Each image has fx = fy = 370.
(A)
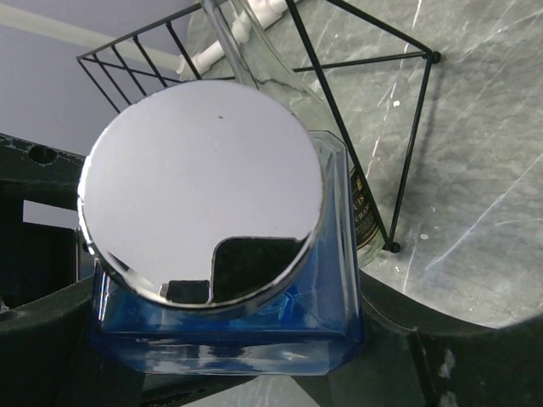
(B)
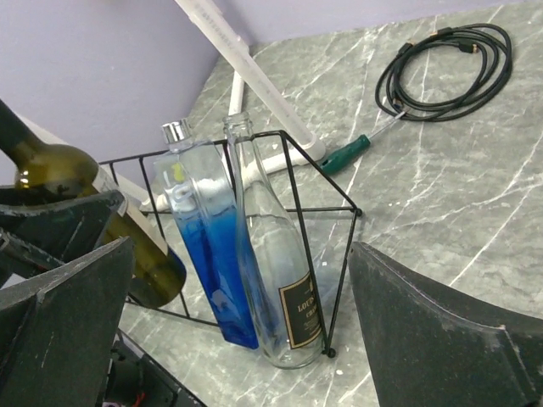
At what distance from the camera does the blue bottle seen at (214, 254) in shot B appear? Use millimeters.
453 millimeters
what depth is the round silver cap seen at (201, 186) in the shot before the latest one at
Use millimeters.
74 millimeters
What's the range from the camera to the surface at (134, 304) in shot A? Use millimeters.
76 millimeters
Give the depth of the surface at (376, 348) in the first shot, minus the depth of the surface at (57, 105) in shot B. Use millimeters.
-628 millimeters
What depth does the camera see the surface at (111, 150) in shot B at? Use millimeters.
801 millimeters
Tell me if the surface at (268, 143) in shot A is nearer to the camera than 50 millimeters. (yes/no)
No
